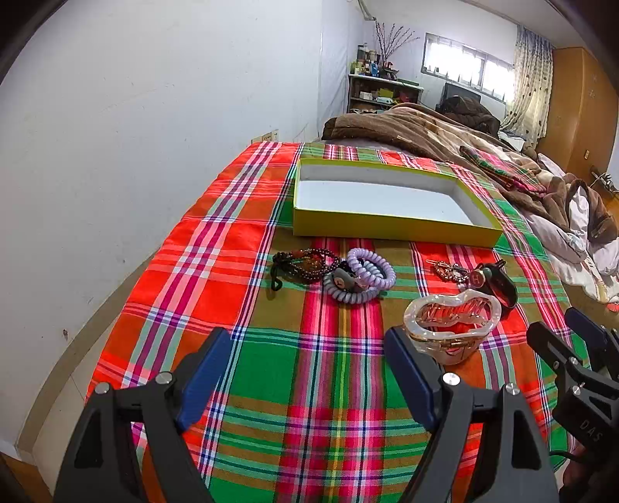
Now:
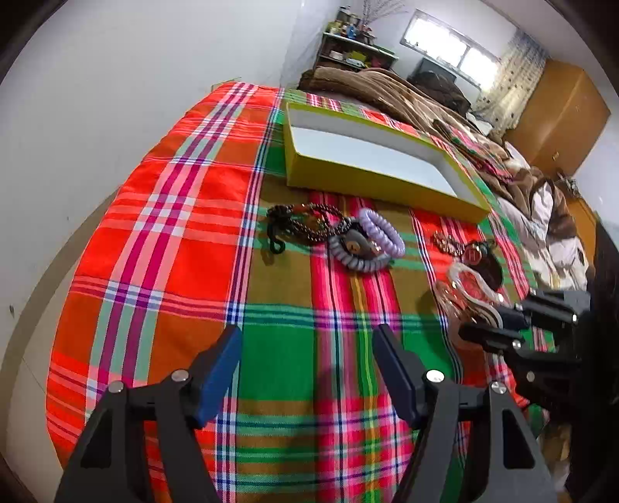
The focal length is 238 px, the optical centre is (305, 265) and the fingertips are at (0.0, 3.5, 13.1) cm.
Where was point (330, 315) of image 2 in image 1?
[314, 338]
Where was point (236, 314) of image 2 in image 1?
[239, 334]
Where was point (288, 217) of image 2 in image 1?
[288, 261]
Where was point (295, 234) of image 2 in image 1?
[295, 275]
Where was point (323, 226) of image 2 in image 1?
[318, 267]
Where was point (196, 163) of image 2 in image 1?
[222, 221]
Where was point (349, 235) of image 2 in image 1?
[336, 273]
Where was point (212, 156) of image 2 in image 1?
[236, 214]
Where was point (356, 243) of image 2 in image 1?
[341, 279]
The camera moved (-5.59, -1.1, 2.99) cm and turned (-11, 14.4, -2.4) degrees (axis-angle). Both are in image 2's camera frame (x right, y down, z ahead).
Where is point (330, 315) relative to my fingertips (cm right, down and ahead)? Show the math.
Same point in image 1: (314, 338)
Lens distortion: small
With the camera's turn undone = (314, 338) rotated by (11, -14.4, 2.4) degrees = (252, 290)
Shift in x = 252 - 330 = -78 px
Pixels from centre = 252 - 305 = -53 px
Depth = (focal length * move right - pixels from centre * move ahead) / shift = (238 * (-5.59) - (-53) * 2.99) / (-78) = (-1330.42 - (-158.47)) / (-78) = -1171.95 / (-78) = 15.0 cm
Right of the camera = (x - centre x) * depth / focal length = (330 - 305) * 15.0 / 238 = 1.6 cm
Down from the camera = (y - centre y) * depth / focal length = (315 - 265) * 15.0 / 238 = 3.2 cm
Offset = (right, down, depth) - fingertips = (1.6, 3.2, 15.0) - (0.0, 3.5, 13.1) = (1.6, -0.3, 1.9) cm
Between the fingers? no
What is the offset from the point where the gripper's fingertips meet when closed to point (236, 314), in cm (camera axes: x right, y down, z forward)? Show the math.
Same point in image 1: (239, 334)
Lens distortion: small
With the camera's turn undone = (239, 334) rotated by (11, -14.4, 2.4) degrees = (170, 287)
Shift in x = 170 - 236 = -66 px
Pixels from centre = 170 - 305 = -135 px
Depth = (focal length * move right - pixels from centre * move ahead) / shift = (238 * (-5.59) - (-135) * 2.99) / (-66) = (-1330.42 - (-403.65)) / (-66) = -926.77 / (-66) = 14.0 cm
Right of the camera ≈ -4.3 cm
Down from the camera ≈ 3.0 cm
Offset = (right, down, depth) - fingertips = (-4.3, 3.0, 14.0) - (0.0, 3.5, 13.1) = (-4.3, -0.5, 0.9) cm
Between the fingers? maybe
